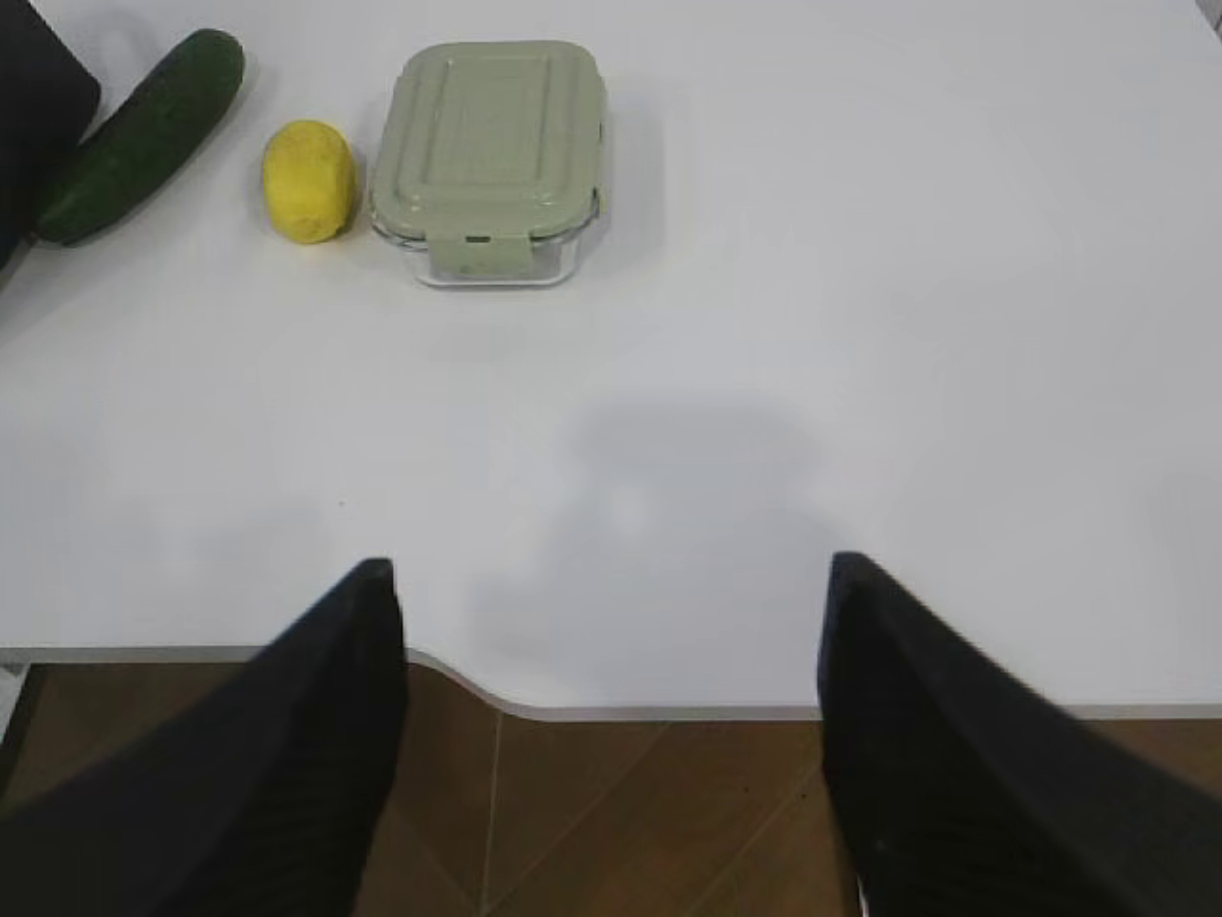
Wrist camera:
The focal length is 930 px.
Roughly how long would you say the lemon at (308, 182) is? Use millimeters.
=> Looks like 65 millimeters.
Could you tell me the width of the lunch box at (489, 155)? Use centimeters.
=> It measures about 10.8 centimeters.
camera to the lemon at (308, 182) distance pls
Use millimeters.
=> Close to 464 millimeters.
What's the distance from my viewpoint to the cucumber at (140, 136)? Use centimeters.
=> It's roughly 49.8 centimeters from the lens.
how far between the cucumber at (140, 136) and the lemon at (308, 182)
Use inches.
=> 4.3 inches
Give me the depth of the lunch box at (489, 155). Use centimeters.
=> The depth is 43.3 centimeters.
